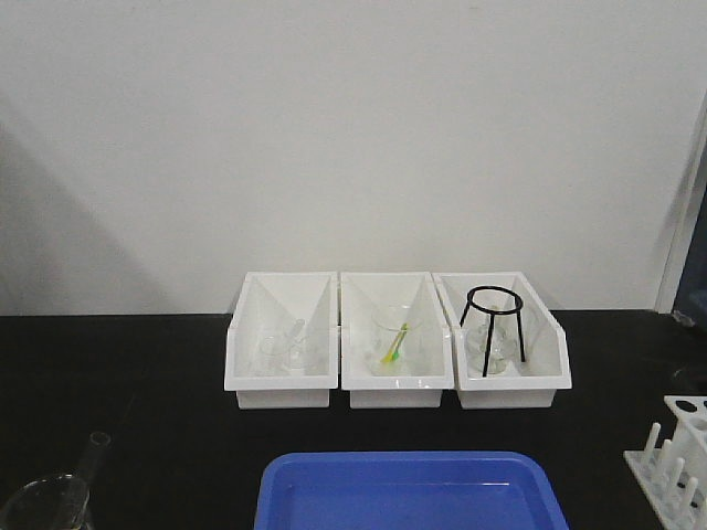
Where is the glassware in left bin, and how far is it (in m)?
(287, 354), 0.880 m
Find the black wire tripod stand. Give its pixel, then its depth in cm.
(471, 305), 92.9 cm
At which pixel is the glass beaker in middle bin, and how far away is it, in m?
(393, 331), 0.943 m
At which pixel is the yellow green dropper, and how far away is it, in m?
(392, 356), 0.860 m
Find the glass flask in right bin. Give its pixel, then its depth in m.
(505, 361), 0.871 m
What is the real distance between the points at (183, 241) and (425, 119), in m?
0.466
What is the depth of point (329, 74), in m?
0.852
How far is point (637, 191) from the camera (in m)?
0.942
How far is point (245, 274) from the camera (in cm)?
98.5
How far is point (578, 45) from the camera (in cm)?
84.3
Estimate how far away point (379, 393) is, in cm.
75.8
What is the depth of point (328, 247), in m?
0.972
